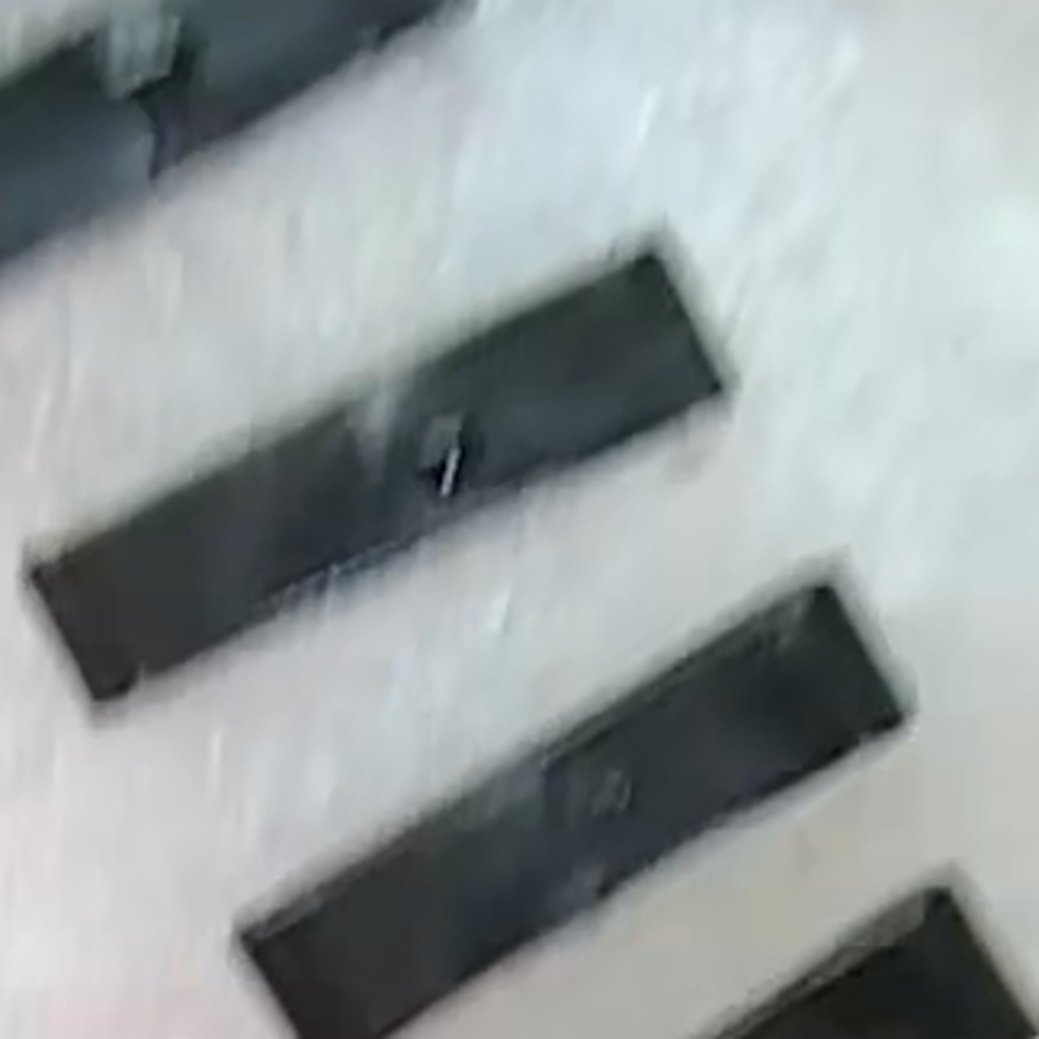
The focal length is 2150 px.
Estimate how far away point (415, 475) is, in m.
0.19
